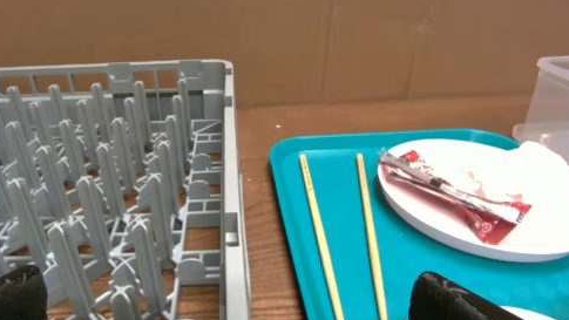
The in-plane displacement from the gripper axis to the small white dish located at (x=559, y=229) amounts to 0.294 m right and 0.137 m down.
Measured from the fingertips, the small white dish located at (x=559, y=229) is 0.382 m away.
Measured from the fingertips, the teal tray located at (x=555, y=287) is 0.326 m away.
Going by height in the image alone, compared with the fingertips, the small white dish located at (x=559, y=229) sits higher.
